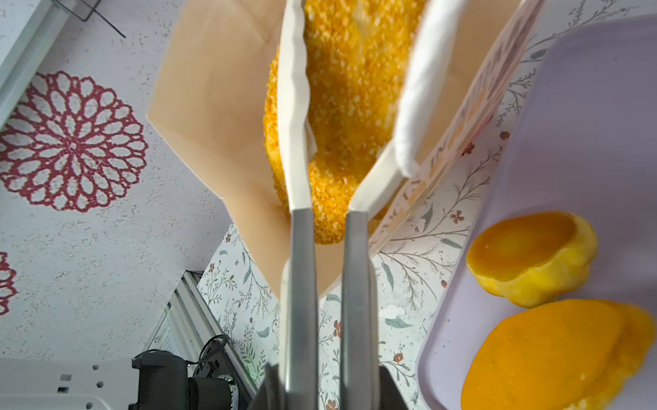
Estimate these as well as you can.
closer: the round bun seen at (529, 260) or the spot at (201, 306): round bun seen at (529, 260)
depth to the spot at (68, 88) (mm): 475
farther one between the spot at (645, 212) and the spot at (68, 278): spot at (68, 278)
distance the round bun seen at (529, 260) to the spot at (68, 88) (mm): 636
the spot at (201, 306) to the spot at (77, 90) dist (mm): 392
